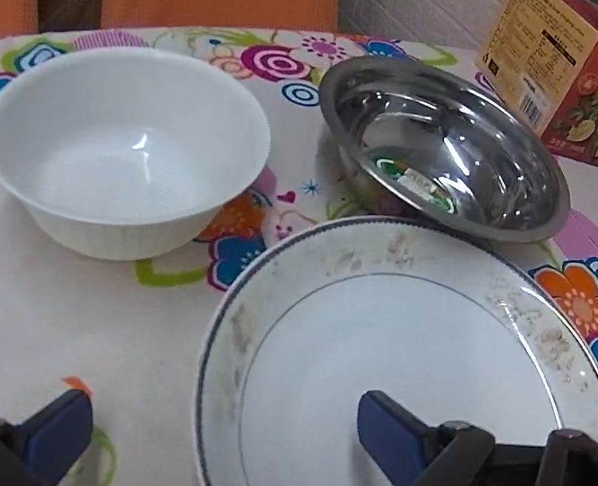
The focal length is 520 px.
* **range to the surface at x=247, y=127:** 21.0 centimetres
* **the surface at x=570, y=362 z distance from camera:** 20.1 centimetres
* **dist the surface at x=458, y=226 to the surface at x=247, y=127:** 9.9 centimetres
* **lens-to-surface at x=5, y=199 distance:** 20.4 centimetres
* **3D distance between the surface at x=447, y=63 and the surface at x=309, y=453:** 36.4 centimetres
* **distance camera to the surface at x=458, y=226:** 21.6 centimetres
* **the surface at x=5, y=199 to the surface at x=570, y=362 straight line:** 26.3 centimetres
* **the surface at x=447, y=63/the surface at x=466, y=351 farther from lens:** the surface at x=447, y=63
